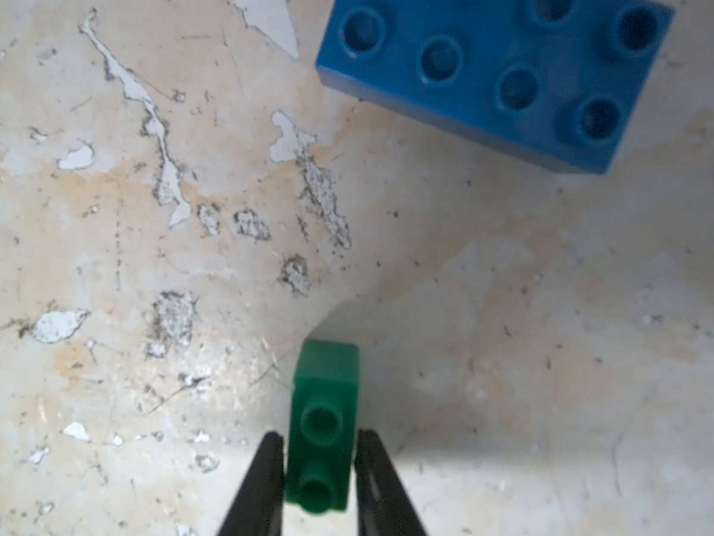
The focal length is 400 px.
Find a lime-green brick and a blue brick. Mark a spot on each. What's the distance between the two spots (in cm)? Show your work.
Lime-green brick: pixel (324, 399), depth: about 8.5 cm
Blue brick: pixel (502, 49), depth: about 7.8 cm
Gap in the image plane: about 7.5 cm
Depth gap = 8.5 - 7.8 = 0.7 cm
Distance = sqrt(gap in the image plane^2 + depth gap^2) = sqrt(7.5^2 + 0.7^2) = 7.5 cm
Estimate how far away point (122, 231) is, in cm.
11.1
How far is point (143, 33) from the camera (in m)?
0.10
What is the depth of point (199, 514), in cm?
12.0
